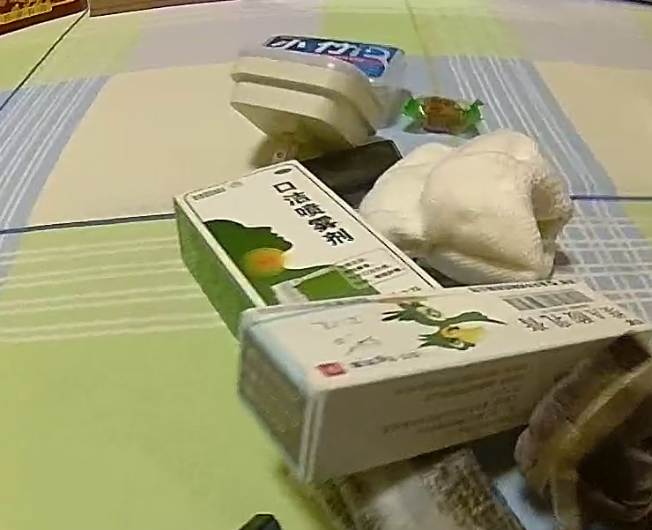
the spot at [62, 340] vs the spot at [555, 324] farther: spot at [62, 340]
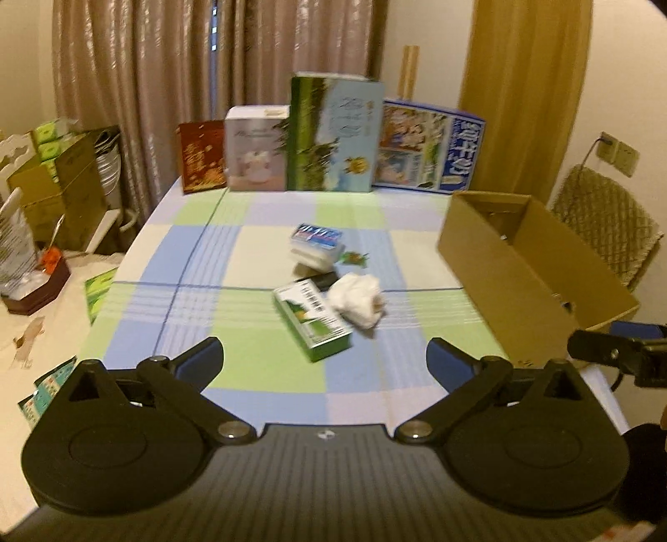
the spot at [309, 63] vs the spot at [515, 201] farther: spot at [309, 63]
